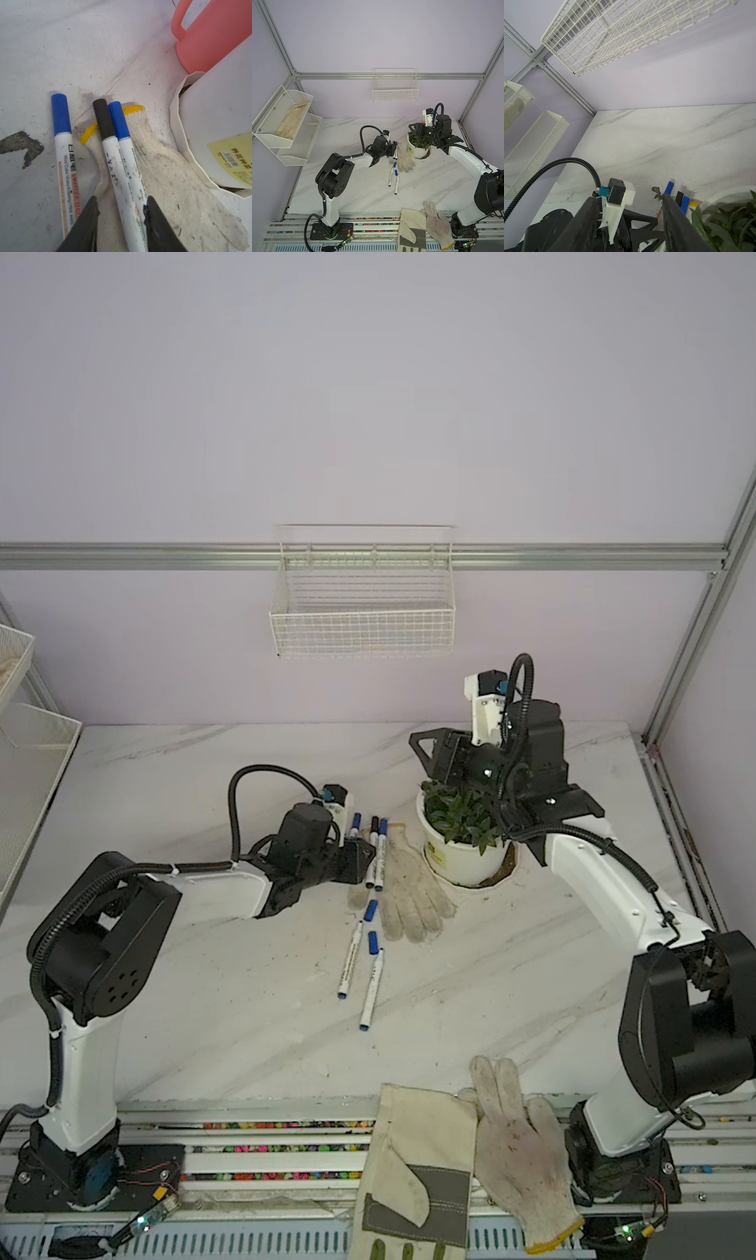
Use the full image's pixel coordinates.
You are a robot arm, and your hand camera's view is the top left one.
the blue pen cap at (60,114) span across	1.4 centimetres
the blue pen cap at (60,114) max extent	3.4 centimetres
foreground pick, the white knitted glove at (177,185) vs the blue pen cap at (60,114)	the blue pen cap
the blue-capped pen at (134,171) camera depth	12.0 centimetres
